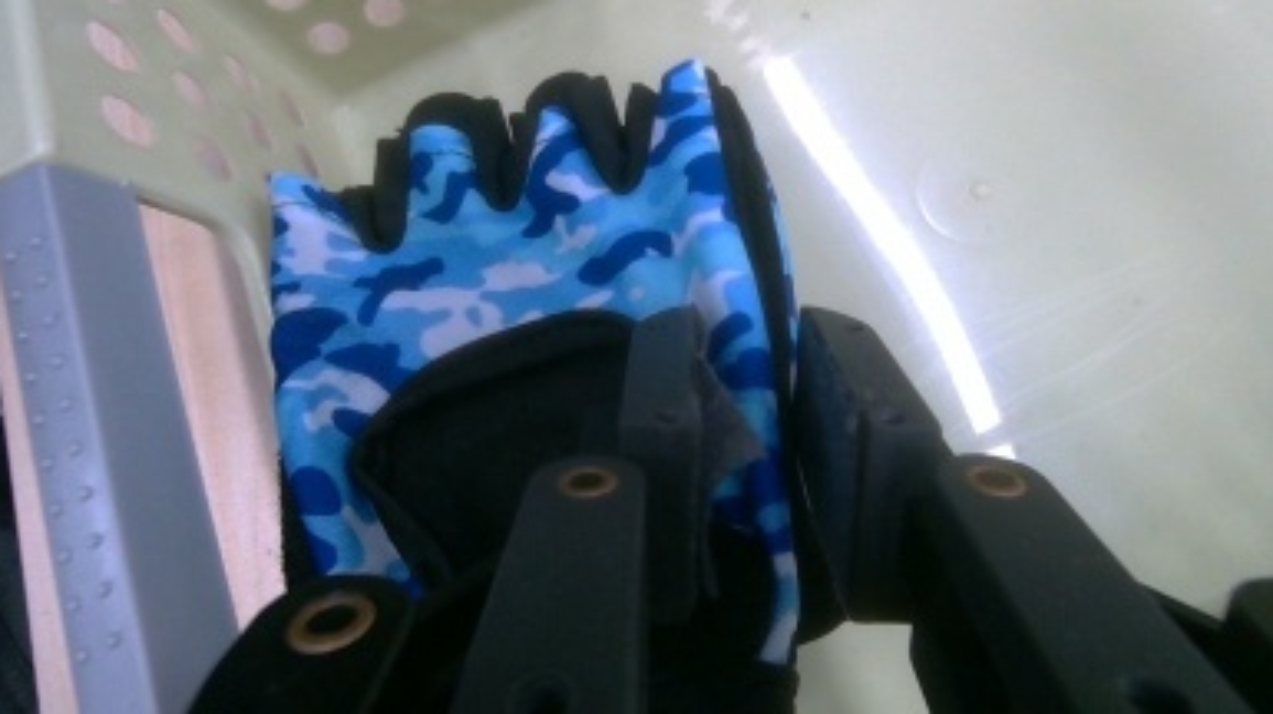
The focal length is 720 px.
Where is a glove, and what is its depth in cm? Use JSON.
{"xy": [474, 276], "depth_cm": 10.8}
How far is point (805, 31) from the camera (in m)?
0.177
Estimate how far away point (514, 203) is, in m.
0.116
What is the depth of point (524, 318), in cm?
10.0
